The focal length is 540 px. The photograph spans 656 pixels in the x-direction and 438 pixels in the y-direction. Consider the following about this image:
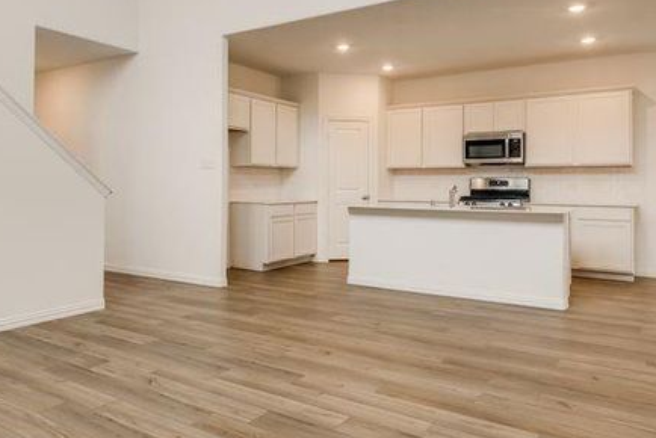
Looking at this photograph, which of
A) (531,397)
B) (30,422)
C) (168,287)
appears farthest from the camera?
(168,287)

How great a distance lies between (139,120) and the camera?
5987mm

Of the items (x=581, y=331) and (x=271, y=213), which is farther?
(x=271, y=213)

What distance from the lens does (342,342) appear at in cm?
369

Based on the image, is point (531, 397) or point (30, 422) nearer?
point (30, 422)

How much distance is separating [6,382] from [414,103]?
6755mm

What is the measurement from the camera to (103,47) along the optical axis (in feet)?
18.4

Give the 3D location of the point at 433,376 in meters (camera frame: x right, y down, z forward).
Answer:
(0.53, 0.85, 3.09)

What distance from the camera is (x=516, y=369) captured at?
10.9 feet

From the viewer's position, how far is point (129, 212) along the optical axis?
241 inches

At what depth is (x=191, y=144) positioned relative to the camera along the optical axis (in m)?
5.65

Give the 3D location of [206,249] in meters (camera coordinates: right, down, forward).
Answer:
(-1.35, 0.32, 5.62)

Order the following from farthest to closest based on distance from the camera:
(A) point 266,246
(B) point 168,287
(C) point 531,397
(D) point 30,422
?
(A) point 266,246, (B) point 168,287, (C) point 531,397, (D) point 30,422

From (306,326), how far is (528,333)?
1572 mm

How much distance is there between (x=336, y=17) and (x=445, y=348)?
313cm

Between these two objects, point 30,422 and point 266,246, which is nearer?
point 30,422

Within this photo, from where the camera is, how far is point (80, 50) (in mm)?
5690

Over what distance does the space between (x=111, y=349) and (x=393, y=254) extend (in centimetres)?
320

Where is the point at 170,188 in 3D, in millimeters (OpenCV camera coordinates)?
(-1817, -357, 5817)

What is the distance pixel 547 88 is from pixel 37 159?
6294 mm

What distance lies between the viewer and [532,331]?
13.7 feet

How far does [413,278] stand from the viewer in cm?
560

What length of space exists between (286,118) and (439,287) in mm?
3282
